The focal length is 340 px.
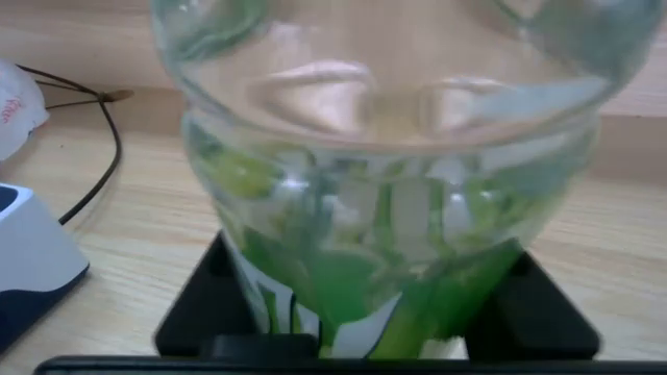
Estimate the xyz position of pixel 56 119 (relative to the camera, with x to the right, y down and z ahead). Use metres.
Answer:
(-0.359, -0.090, 0.446)

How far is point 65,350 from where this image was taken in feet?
0.655

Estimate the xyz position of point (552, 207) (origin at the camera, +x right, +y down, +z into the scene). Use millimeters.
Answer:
(173, 16, 264)

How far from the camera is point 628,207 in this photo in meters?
0.265

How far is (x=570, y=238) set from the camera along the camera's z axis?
9.64 inches

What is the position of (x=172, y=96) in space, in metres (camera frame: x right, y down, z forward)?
(-0.228, -0.132, 0.491)

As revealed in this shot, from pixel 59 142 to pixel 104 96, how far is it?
132 mm

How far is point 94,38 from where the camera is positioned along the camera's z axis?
0.501 meters

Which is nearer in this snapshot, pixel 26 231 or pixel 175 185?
pixel 26 231

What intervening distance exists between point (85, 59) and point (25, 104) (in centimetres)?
19.3

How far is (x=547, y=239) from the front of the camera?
0.245m

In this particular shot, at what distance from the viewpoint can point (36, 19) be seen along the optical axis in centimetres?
50.9

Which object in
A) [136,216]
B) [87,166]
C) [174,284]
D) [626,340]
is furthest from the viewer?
[87,166]

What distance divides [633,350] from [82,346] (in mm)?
311

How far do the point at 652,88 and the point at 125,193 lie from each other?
0.538m

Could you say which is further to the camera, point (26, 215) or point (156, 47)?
point (156, 47)

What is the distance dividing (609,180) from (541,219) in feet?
0.300

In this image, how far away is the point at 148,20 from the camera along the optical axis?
0.460 meters

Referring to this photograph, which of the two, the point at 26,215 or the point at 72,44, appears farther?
the point at 72,44

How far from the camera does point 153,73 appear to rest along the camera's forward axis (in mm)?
512

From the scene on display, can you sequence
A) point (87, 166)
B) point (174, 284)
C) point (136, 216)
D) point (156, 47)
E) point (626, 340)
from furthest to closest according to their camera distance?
point (156, 47) > point (87, 166) > point (136, 216) > point (174, 284) > point (626, 340)

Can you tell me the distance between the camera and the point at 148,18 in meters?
0.458

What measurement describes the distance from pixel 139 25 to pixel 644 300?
603 millimetres
